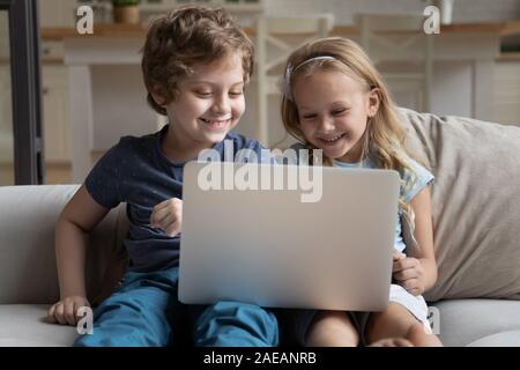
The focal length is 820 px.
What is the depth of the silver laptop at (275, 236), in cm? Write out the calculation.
Endpoints: (181, 232), (392, 243)
Real span ≈ 30.2 cm
Span in pixels = √((392 - 181)² + (243 - 232)²) = 211 px
Distance = focal length · real span / span in pixels = 820 · 30.2 / 211 = 117.4 cm
